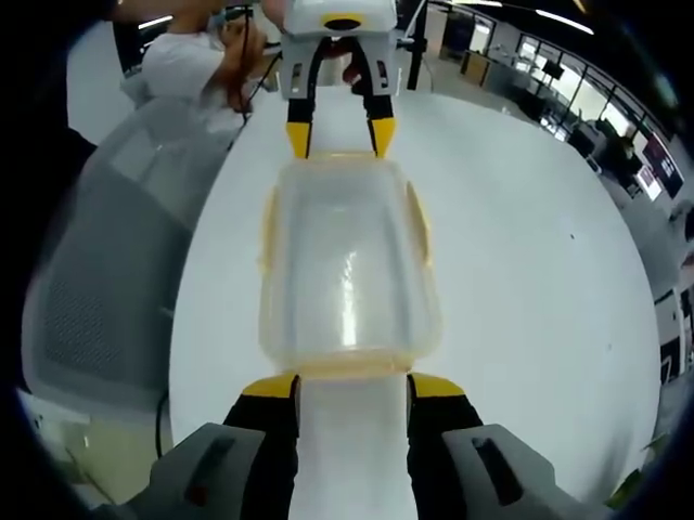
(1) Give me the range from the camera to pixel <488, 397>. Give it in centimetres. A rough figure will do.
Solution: 16
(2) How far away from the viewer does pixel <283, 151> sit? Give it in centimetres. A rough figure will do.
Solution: 31
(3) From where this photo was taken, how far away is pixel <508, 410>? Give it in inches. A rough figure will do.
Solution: 6
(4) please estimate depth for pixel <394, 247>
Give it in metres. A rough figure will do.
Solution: 0.21
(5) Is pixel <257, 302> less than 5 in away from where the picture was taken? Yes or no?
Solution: no
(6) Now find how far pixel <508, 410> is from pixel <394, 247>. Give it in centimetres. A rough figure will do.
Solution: 21
